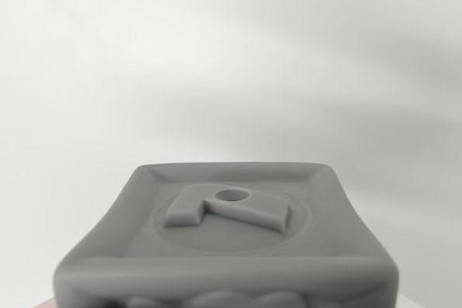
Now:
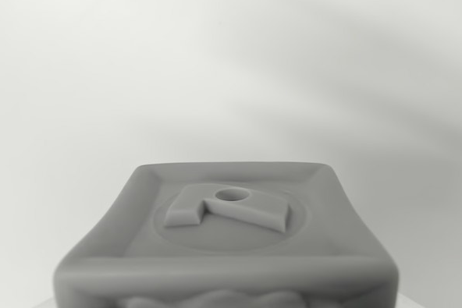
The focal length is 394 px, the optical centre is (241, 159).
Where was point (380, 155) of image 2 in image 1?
out of view
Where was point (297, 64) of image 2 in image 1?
[421, 238]
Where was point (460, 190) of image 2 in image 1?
out of view
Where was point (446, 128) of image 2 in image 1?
out of view
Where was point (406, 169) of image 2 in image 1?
out of view
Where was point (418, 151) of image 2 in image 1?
out of view
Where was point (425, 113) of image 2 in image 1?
out of view
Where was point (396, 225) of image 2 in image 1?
out of view
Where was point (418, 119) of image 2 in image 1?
out of view
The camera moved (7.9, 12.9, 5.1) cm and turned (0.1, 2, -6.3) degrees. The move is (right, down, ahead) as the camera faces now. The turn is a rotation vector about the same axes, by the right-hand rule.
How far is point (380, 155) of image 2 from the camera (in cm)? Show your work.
Same point in image 1: out of view, so can't triangulate
Estimated depth ≈ 25.7 cm
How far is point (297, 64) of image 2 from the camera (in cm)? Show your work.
Same point in image 1: (421, 238)
Lens distortion: small
With the camera's turn undone = (421, 238) rotated by (-0.1, -2, 6.3) degrees = (395, 256)
Parallax in y = 256 - 64 = 192 px
Pixels from centre = 256 - 159 = 97 px
Depth = (focal length * move down - pixels from centre * move ahead) / parallax = (394 * 12.9 - 97 * 5.1) / 192 = (5082.6 - 494.7) / 192 = 4587.9 / 192 = 23.9 cm
